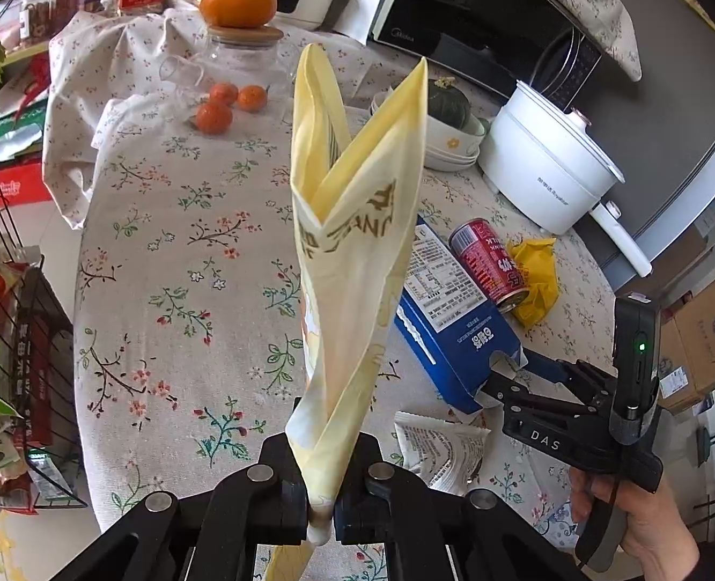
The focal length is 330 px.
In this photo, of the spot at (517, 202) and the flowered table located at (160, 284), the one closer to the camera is the flowered table located at (160, 284).
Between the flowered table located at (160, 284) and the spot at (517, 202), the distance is 47.9 centimeters.
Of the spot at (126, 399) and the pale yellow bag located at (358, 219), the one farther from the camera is the spot at (126, 399).
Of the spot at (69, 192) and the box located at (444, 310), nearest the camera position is the box located at (444, 310).
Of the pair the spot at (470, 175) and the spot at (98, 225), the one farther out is the spot at (470, 175).
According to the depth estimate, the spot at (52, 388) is 24.4 centimeters from the camera.
